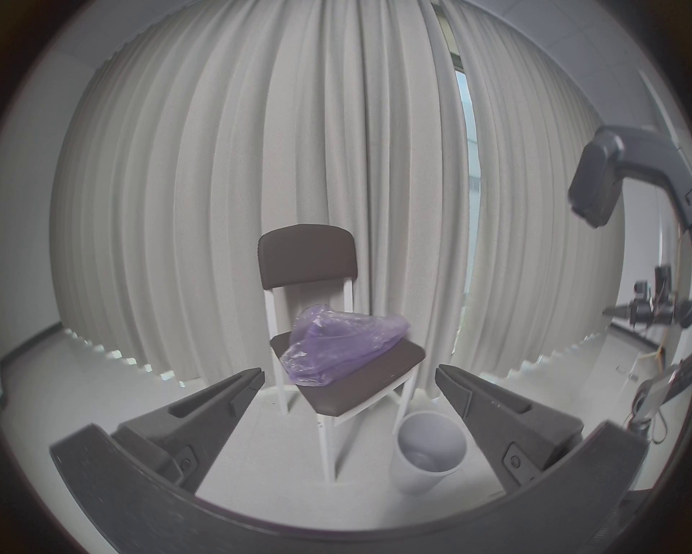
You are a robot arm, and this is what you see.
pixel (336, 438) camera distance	61 centimeters.
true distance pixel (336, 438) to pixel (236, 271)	78 centimeters.
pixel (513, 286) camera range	79 centimeters.
